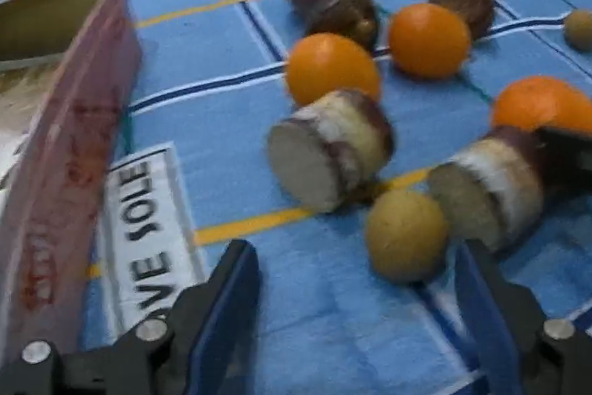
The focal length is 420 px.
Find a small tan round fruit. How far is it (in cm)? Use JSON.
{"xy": [407, 231], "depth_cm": 11.1}
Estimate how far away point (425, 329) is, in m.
0.110
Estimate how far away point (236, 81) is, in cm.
18.8
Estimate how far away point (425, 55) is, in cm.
18.3
